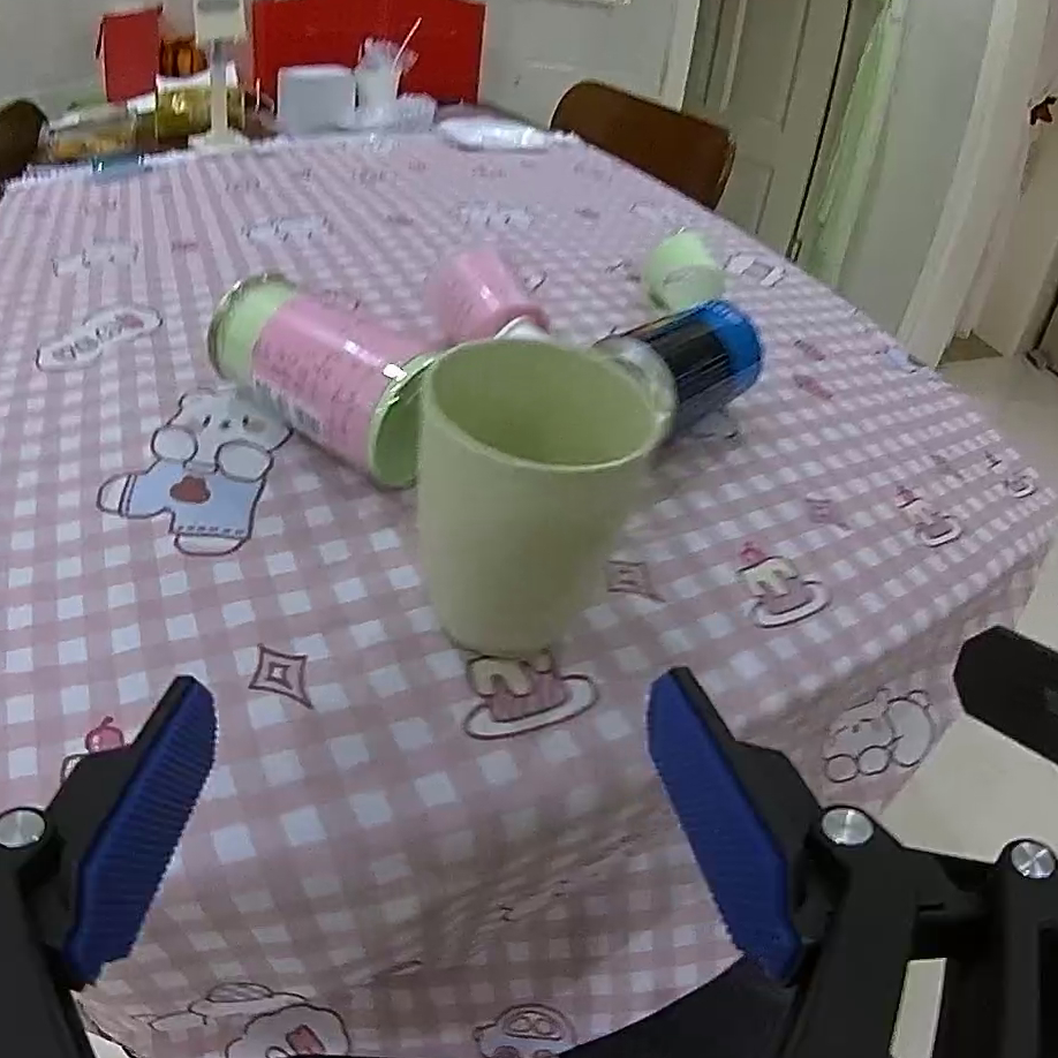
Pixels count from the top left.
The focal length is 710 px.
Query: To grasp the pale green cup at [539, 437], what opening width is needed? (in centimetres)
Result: 7.2 centimetres
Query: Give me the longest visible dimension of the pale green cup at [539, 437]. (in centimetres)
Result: 11.9 centimetres
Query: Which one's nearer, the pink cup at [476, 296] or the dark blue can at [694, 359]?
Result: the dark blue can
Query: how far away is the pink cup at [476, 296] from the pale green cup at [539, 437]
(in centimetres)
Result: 17.4 centimetres
